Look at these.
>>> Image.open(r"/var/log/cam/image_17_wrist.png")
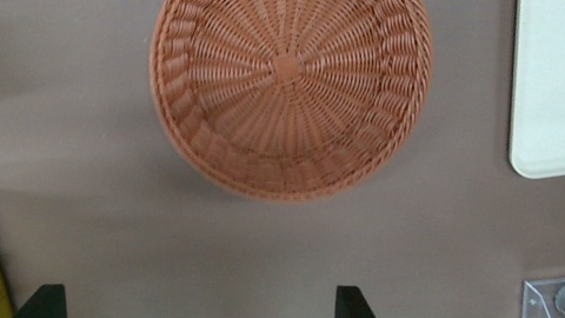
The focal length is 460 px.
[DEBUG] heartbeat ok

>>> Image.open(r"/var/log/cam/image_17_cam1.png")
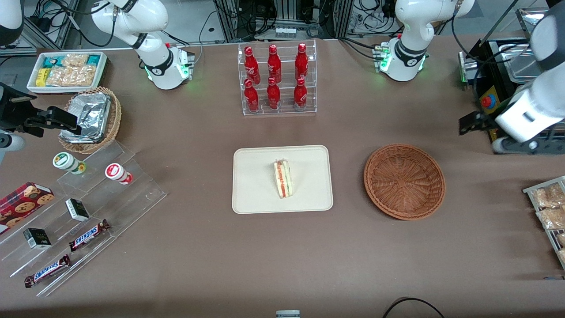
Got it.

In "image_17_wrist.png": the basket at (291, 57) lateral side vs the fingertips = right
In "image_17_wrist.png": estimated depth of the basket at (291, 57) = 51.1 centimeters
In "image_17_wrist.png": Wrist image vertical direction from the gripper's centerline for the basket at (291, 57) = up
